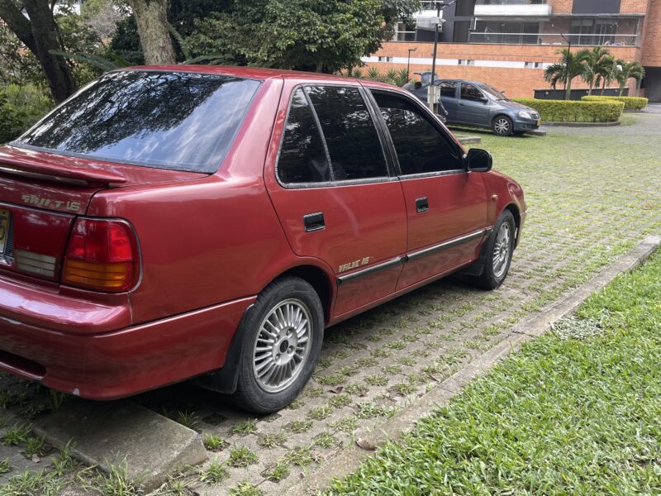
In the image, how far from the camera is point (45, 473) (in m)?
2.73

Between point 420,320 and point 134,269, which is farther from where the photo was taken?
point 420,320

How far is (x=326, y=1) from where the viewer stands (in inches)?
622

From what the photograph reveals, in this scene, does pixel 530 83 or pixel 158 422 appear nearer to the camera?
pixel 158 422

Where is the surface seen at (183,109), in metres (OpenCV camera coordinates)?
(-0.78, -0.73, 3.43)

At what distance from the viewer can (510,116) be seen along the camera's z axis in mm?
20984

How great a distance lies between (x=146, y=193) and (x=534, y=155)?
1537 centimetres

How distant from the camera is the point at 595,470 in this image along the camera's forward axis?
283cm

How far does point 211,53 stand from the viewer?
15.7 metres

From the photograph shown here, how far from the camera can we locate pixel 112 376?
2.63 meters

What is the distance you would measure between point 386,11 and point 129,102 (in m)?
18.3

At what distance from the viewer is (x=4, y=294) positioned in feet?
9.08

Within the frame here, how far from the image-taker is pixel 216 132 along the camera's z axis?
3.26 metres

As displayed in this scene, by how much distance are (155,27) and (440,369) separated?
8.54 m

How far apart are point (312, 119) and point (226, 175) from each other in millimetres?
833

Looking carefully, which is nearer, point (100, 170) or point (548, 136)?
point (100, 170)

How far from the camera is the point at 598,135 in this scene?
23375 millimetres

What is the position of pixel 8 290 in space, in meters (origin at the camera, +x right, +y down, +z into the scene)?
(-1.38, 0.18, 2.78)

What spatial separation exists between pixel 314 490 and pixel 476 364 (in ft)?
5.33

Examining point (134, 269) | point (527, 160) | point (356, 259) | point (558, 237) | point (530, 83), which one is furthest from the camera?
point (530, 83)

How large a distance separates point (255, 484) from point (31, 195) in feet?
5.11

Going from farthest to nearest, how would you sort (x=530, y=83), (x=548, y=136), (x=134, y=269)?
(x=530, y=83)
(x=548, y=136)
(x=134, y=269)

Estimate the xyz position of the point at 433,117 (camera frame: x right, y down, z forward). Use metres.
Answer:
(0.77, -0.98, 4.86)
